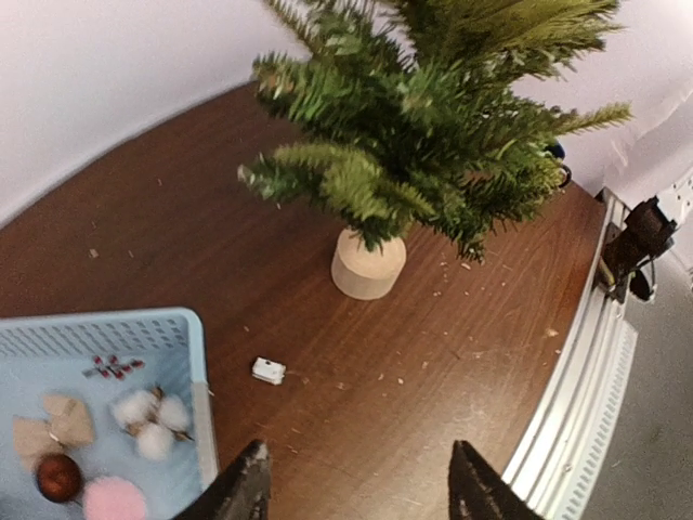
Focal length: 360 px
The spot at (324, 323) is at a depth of 0.390 m.
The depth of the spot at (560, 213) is 0.585 m.
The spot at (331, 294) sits 0.412 m from the camera.
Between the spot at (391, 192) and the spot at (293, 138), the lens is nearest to the spot at (391, 192).
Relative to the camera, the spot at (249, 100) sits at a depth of 0.587 m.
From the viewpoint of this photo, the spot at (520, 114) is 0.181 m away.
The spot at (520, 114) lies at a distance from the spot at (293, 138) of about 0.430 m.
